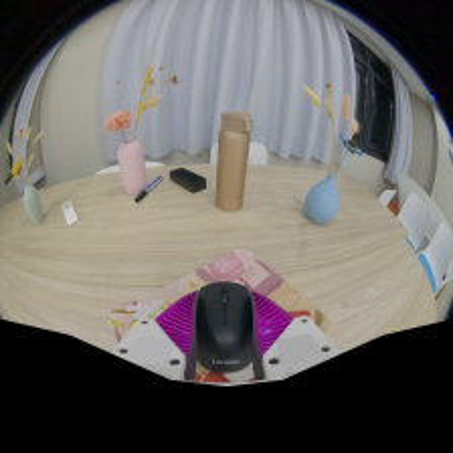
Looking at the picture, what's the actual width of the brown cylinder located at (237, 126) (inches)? 2.2 in
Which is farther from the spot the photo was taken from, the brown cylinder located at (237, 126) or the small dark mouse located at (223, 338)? The brown cylinder
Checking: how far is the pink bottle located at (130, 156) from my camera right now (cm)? 35.7 cm
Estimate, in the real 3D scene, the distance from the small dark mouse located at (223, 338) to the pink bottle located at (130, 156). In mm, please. 421 mm
